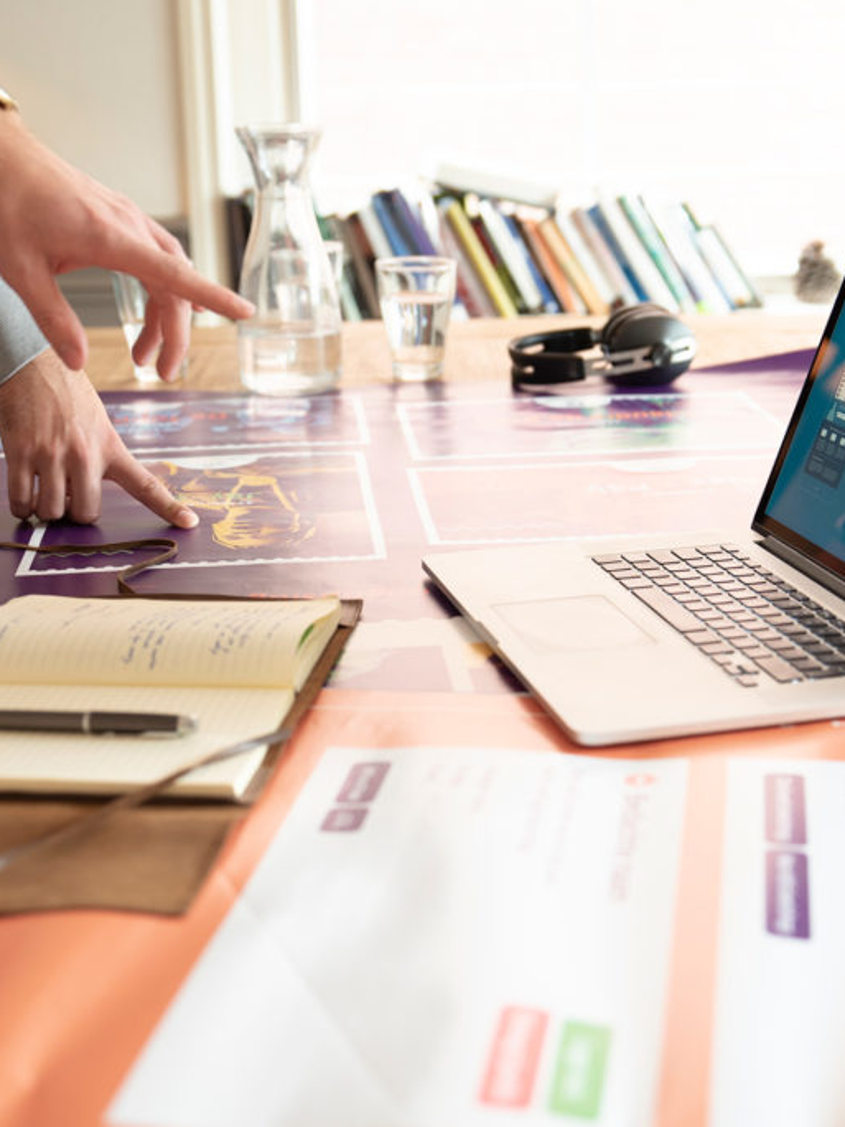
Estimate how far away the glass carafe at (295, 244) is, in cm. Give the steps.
Endpoints: (288, 124), (290, 395)
Physical size ≈ 29.1 cm
Size in pixels = √((290 - 288)² + (395 - 124)²) = 271 px
Focal length ≈ 1310 px
Distance = focal length × physical size / size in pixels = 1310 × 29.1 / 271 = 140.7 cm
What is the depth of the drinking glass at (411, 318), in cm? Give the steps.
Endpoints: (416, 256), (416, 382)
Physical size ≈ 14.7 cm
Size in pixels = 382 - 256 = 126 px
Distance = focal length × physical size / size in pixels = 1310 × 14.7 / 126 = 152.8 cm
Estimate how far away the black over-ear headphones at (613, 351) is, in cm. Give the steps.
Endpoints: (508, 348), (695, 345)
Physical size ≈ 21.5 cm
Size in pixels = √((695 - 508)² + (348 - 345)²) = 187 px
Distance = focal length × physical size / size in pixels = 1310 × 21.5 / 187 = 150.6 cm
